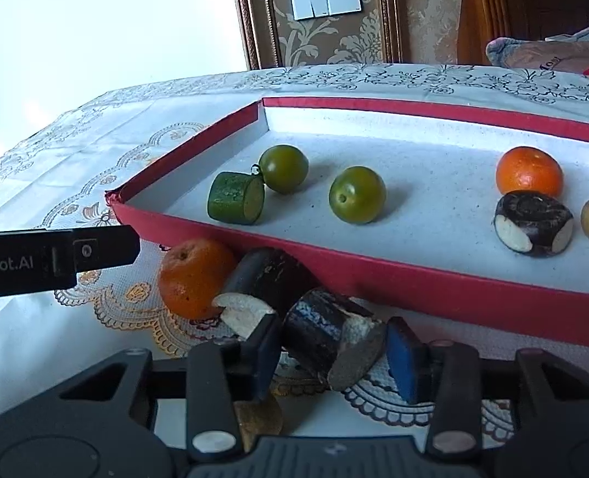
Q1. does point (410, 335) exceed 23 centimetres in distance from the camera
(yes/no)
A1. no

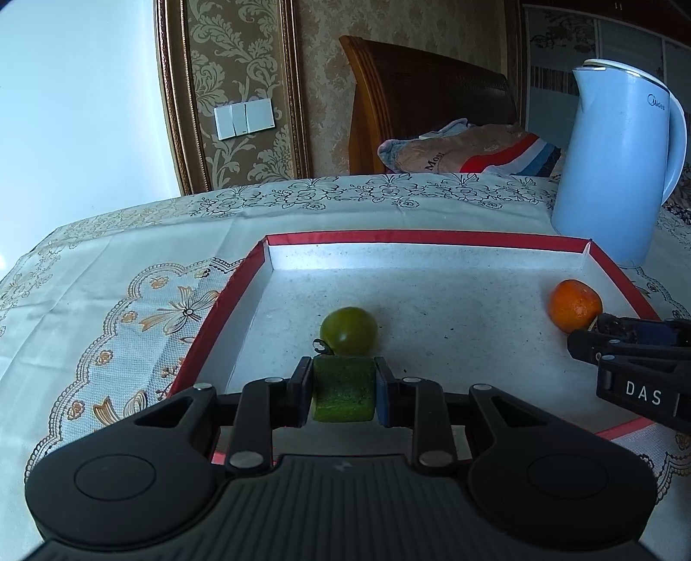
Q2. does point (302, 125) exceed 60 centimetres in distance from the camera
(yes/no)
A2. yes

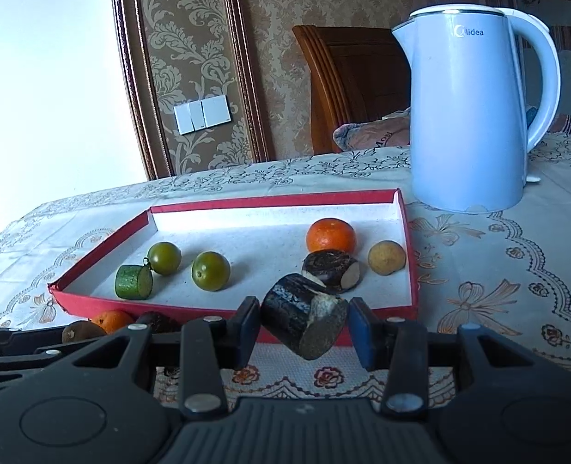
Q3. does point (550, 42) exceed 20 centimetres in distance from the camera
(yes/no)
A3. yes

